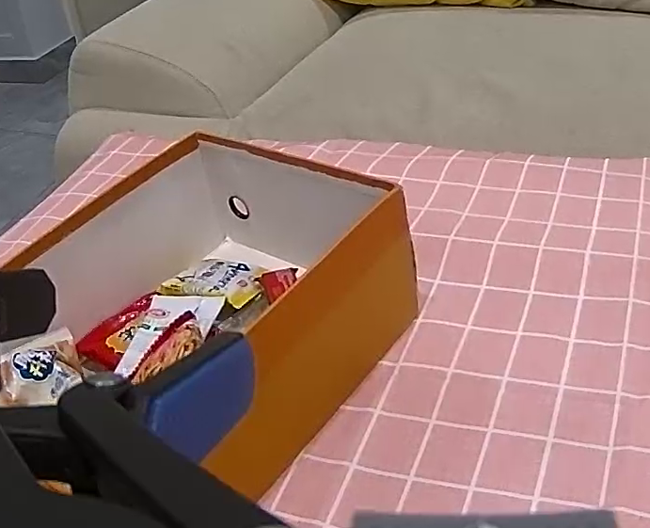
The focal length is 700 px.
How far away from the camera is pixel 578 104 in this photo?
74.8cm

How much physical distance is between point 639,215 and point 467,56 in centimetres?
39.7

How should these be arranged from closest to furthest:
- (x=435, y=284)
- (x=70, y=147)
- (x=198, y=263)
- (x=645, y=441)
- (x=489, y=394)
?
(x=645, y=441) → (x=489, y=394) → (x=435, y=284) → (x=198, y=263) → (x=70, y=147)

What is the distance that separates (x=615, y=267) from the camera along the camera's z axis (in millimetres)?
529

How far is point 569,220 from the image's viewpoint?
592mm

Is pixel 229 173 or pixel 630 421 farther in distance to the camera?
pixel 229 173

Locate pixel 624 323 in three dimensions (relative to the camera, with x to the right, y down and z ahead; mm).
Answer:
(217, 47, 484)

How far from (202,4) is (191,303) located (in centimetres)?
68.4

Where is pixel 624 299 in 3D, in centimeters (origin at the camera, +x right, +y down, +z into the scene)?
(22.5, 3.1, 50.1)

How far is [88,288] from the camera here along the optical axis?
54.7cm

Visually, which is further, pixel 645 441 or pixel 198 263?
pixel 198 263

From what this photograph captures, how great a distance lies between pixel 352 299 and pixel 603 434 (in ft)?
0.60

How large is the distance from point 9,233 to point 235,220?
0.30 meters

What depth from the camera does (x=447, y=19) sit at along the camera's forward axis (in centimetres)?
99.6

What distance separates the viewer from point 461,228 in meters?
0.61

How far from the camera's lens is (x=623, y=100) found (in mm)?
737

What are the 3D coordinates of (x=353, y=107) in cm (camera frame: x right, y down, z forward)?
(3.2, -19.1, 85.2)

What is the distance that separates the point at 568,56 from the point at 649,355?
0.51 m

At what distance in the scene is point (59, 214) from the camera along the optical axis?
0.76 metres

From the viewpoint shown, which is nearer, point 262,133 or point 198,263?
point 198,263

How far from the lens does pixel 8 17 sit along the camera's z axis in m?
2.28

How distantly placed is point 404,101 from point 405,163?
0.492 ft

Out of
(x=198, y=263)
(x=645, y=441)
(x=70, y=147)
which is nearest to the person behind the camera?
(x=645, y=441)
